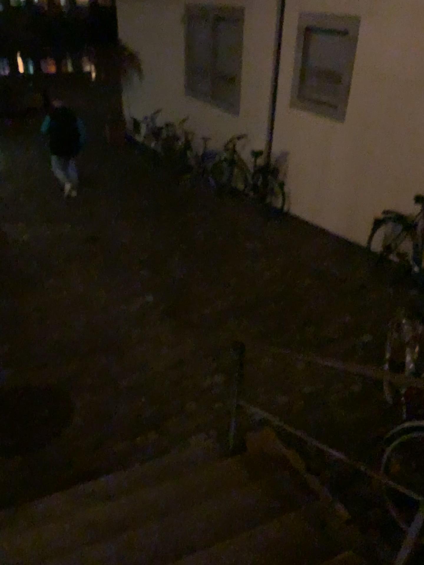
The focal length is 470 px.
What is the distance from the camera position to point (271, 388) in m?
3.71

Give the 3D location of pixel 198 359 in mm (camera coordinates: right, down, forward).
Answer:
(-105, 710, 4039)

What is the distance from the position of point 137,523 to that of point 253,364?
187cm

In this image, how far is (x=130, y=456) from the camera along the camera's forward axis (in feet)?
10.2

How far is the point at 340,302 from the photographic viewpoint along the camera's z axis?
15.7 feet

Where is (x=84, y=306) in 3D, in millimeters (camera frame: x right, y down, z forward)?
(-1279, 306, 4773)

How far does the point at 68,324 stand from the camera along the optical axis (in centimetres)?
450

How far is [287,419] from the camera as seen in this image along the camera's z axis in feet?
11.3

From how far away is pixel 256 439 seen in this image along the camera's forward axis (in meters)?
2.95

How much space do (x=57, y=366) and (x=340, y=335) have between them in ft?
8.11

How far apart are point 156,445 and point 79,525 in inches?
33.0

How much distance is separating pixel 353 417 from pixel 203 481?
131cm

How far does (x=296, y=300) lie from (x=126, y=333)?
1750 mm

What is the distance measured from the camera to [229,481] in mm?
2607

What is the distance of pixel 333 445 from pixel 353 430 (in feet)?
0.67

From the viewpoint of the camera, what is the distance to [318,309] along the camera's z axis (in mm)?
4699

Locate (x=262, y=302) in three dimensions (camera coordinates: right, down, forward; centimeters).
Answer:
(53, 27, 484)

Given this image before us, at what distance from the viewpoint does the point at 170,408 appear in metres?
3.55
